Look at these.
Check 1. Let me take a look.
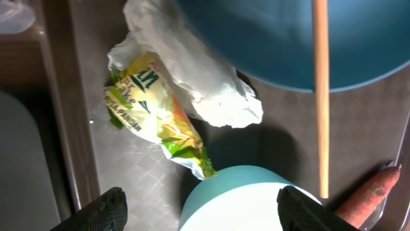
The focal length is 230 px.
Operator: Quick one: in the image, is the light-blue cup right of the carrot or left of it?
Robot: left
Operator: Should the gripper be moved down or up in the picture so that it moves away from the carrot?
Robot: up
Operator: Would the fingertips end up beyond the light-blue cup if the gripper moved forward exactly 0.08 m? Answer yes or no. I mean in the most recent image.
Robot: yes
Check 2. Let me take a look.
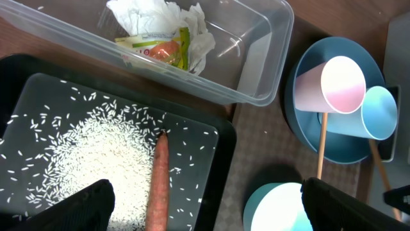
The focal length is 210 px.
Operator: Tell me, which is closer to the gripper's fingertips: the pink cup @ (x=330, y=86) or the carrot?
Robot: the carrot
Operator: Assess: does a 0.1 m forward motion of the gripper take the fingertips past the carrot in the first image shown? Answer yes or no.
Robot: yes
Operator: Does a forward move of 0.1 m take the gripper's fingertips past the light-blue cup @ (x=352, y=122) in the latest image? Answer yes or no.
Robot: no
